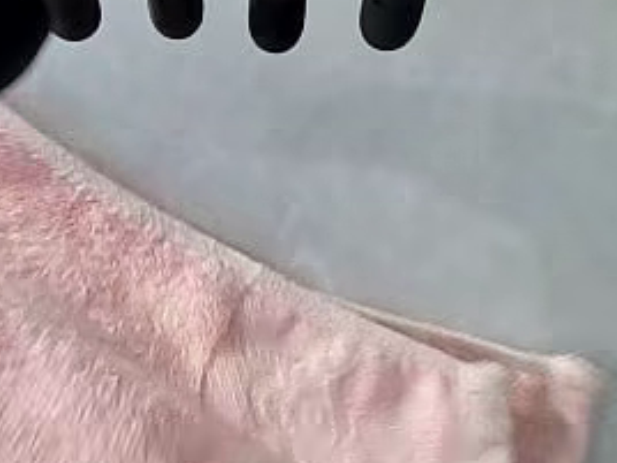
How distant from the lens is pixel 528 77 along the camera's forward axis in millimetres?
258

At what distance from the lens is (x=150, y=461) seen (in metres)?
0.265

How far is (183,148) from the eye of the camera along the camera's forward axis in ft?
0.860

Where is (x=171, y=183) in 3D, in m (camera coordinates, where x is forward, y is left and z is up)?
(0.266, 0.051, 0.018)

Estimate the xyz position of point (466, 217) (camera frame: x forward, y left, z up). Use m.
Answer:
(0.272, -0.056, 0.005)

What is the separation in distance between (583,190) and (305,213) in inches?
3.85

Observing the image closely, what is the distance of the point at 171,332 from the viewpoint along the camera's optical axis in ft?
0.885

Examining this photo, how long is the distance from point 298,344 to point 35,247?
0.104m

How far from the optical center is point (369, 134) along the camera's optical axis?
0.862 ft

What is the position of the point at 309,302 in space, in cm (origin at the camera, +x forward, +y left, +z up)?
(27.4, 0.0, -2.6)

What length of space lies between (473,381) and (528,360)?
0.077 ft

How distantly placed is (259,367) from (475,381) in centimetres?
7.7

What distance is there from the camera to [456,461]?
0.872ft

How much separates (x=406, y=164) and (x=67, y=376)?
0.145 meters

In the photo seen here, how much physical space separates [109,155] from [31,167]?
30 millimetres

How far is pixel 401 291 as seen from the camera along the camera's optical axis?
10.96 inches

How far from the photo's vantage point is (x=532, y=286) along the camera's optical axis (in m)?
0.280

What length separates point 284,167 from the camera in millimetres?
265
